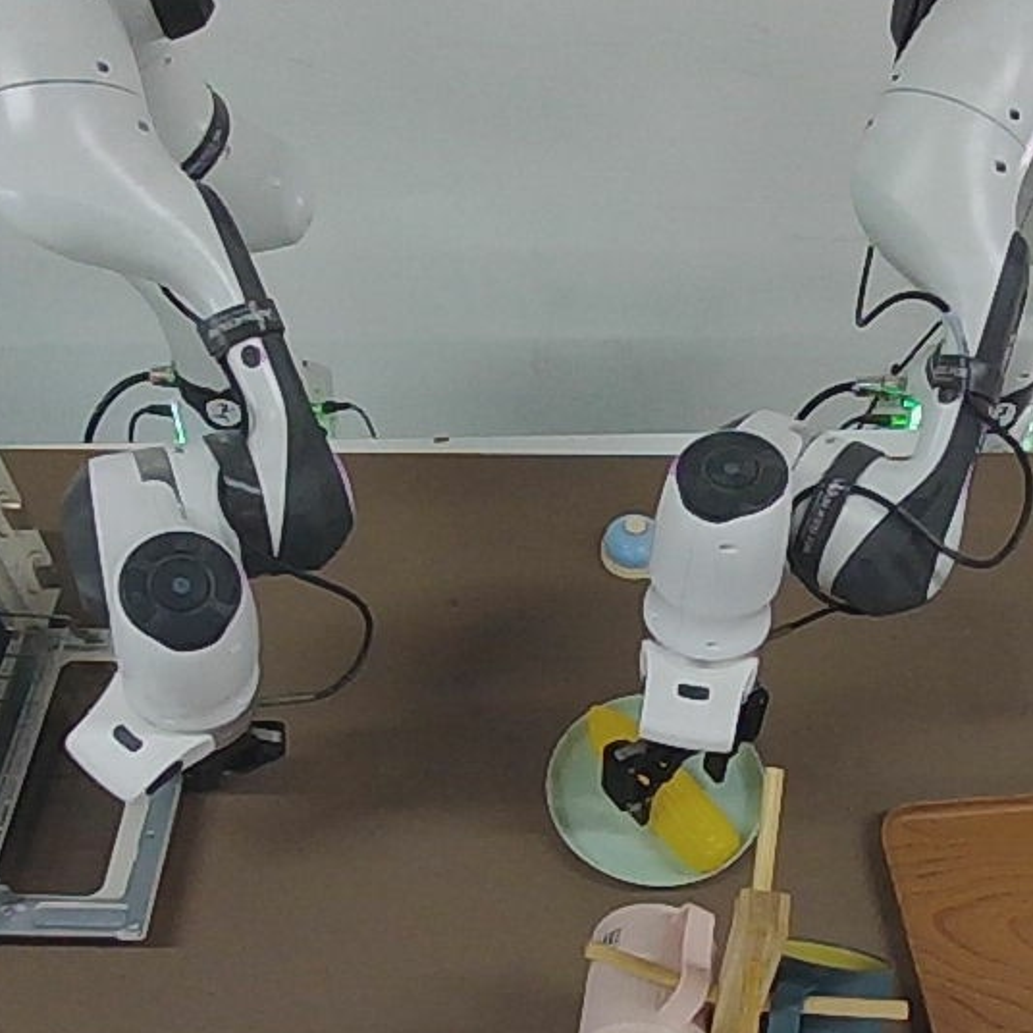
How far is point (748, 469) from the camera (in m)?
0.728
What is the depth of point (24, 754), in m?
0.967
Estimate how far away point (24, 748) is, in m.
0.971
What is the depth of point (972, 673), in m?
1.085
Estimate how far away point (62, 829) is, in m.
0.975
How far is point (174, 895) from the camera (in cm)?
94.1
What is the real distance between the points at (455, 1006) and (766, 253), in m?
1.296
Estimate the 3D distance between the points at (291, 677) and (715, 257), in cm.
104.7
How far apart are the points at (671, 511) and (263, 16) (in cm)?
112.9
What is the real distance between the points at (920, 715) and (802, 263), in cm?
97.6
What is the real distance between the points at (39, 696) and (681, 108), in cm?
113.2
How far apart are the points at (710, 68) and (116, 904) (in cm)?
126.8
